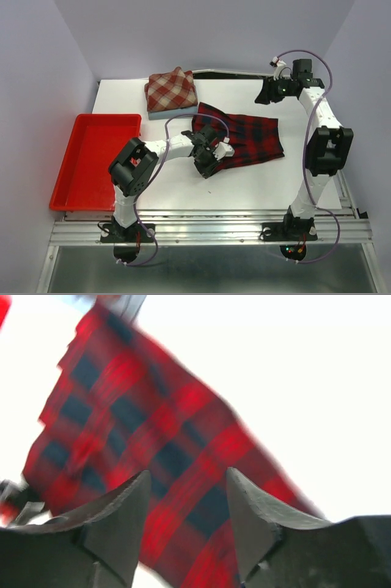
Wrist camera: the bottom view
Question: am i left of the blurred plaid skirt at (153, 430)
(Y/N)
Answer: N

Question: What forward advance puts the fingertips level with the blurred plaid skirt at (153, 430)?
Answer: about 5.5 in

